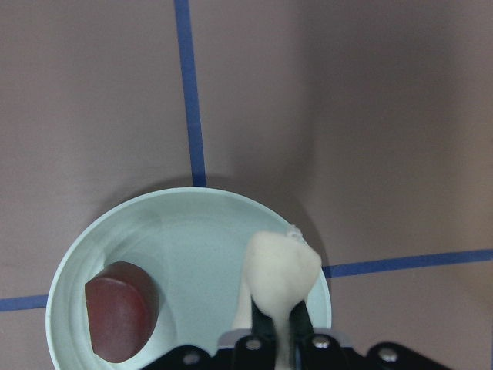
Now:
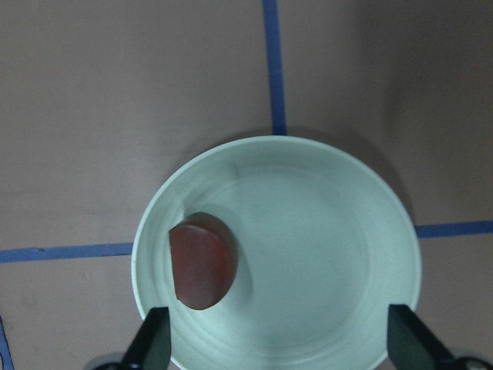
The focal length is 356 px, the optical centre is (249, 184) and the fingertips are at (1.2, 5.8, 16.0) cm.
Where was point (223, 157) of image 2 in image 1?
[141, 207]
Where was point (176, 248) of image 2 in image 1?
[92, 302]
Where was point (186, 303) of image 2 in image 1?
[103, 357]
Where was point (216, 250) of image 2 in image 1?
[134, 301]
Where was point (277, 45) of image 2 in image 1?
[194, 101]
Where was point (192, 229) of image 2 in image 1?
[109, 281]
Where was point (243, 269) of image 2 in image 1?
[165, 316]
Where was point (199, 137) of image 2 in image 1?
[120, 186]
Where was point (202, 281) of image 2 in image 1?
[120, 334]
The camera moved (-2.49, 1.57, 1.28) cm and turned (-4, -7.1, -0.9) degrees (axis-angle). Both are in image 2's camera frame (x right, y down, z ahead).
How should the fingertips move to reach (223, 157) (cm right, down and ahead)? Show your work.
In image 1: (141, 207)
Lens distortion: small
With the camera's turn undone = (141, 207) rotated by (4, 7.1, 0.9) degrees = (188, 180)
Disparity in x = 188 - 223 = -35 px
Pixels from centre = 188 - 249 = -61 px
Depth = (focal length · move right - pixels from centre · move ahead) / disparity = (356 · (-2.49) - (-61) · 1.28) / (-35) = (-886.44 - (-78.08)) / (-35) = -808.36 / (-35) = 23.1 cm
Right of the camera = (x - centre x) · depth / focal length = (223 - 249) · 23.1 / 356 = -1.7 cm
Down from the camera = (y - centre y) · depth / focal length = (157 - 184) · 23.1 / 356 = -1.8 cm
Offset = (right, down, depth) - fingertips = (-1.7, -1.8, 23.1) - (1.2, 5.8, 16.0) = (-2.9, -7.6, 7.1) cm
Is that point where the fingertips would close? no
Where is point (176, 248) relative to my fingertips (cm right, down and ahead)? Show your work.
In image 1: (92, 302)
Lens distortion: small
With the camera's turn undone = (92, 302) rotated by (4, 7.1, 0.9) degrees = (143, 268)
Disparity in x = 143 - 176 = -33 px
Pixels from centre = 143 - 249 = -106 px
Depth = (focal length · move right - pixels from centre · move ahead) / disparity = (356 · (-2.49) - (-106) · 1.28) / (-33) = (-886.44 - (-135.68)) / (-33) = -750.76 / (-33) = 22.8 cm
Right of the camera = (x - centre x) · depth / focal length = (176 - 249) · 22.8 / 356 = -4.7 cm
Down from the camera = (y - centre y) · depth / focal length = (248 - 184) · 22.8 / 356 = 4.1 cm
Offset = (right, down, depth) - fingertips = (-4.7, 4.1, 22.8) - (1.2, 5.8, 16.0) = (-5.9, -1.7, 6.8) cm
Is that point where the fingertips would close? no
